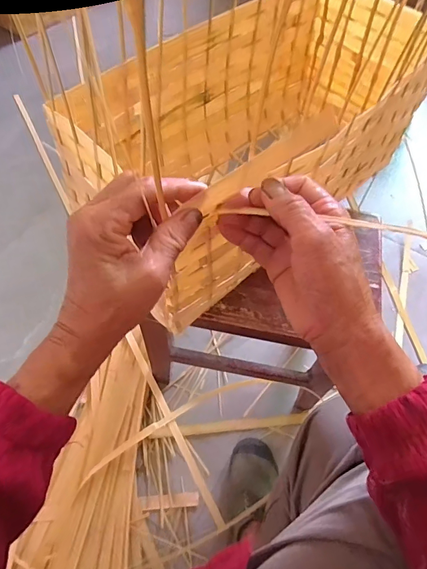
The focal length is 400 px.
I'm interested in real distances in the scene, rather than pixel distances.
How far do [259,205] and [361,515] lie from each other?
238 millimetres

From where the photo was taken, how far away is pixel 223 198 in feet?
1.023

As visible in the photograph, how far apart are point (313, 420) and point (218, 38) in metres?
0.443

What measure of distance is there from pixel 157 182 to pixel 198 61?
28.6 centimetres

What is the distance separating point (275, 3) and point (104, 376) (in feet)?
2.224

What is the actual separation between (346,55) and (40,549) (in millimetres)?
916

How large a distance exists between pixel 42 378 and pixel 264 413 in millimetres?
601

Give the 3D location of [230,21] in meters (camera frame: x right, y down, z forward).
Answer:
(0.020, -0.304, 0.453)

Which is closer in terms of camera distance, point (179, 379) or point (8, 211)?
point (179, 379)

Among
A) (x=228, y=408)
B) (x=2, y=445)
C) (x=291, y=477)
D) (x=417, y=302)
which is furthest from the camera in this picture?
(x=417, y=302)

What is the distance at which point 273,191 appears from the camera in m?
0.287

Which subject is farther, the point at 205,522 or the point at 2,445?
the point at 205,522

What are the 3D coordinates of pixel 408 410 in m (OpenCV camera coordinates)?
(0.116, 0.075, 0.234)

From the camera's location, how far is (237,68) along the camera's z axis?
1.698 ft

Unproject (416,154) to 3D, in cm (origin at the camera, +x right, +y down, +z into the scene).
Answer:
(60.6, -38.8, 115.8)

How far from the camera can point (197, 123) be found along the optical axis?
53.5 centimetres

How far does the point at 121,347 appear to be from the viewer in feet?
2.634

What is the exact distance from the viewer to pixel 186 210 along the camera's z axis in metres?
0.289

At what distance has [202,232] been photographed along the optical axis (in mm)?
338

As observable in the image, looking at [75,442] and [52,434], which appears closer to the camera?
[52,434]

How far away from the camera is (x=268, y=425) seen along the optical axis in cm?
77.9

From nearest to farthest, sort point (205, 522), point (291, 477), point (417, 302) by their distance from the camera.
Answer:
point (291, 477)
point (205, 522)
point (417, 302)

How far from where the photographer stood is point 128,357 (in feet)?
2.605
